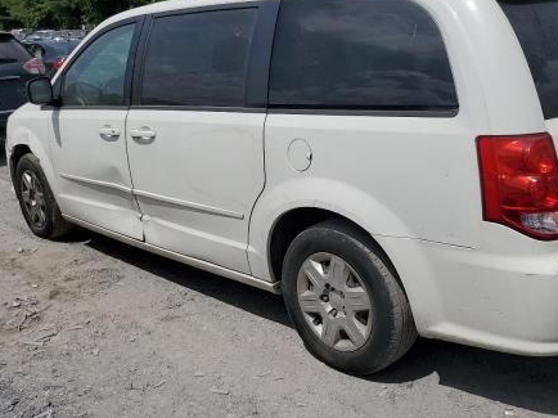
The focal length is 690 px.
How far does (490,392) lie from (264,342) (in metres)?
1.23

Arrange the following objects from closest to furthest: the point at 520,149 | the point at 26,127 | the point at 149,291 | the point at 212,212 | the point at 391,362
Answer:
the point at 520,149, the point at 391,362, the point at 212,212, the point at 149,291, the point at 26,127

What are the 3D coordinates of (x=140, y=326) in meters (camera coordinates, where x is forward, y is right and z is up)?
(4.08, -0.80, -0.68)

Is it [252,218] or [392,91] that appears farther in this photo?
[252,218]

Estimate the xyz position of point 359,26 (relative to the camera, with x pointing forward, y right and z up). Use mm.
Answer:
(3033, 357, 812)

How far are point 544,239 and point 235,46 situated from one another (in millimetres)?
1886

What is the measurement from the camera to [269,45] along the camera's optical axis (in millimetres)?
3403

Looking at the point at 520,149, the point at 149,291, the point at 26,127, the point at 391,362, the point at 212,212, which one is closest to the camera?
the point at 520,149

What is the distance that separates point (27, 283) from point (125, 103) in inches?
58.9

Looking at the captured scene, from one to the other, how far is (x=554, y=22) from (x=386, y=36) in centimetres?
70

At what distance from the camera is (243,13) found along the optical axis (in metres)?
3.60

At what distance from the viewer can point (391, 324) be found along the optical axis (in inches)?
118

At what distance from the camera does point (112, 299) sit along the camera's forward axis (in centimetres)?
451

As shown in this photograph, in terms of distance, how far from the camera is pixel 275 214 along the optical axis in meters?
3.36

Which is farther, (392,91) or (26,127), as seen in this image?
(26,127)

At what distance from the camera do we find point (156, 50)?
4162 mm

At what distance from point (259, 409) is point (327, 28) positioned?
5.77ft

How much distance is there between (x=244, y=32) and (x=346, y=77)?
771 mm

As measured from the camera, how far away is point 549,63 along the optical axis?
105 inches

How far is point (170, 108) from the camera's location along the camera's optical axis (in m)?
3.96

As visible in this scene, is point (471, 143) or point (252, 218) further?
point (252, 218)

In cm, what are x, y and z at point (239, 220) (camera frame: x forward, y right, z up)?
(362, -20, -6)

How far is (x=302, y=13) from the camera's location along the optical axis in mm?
3294
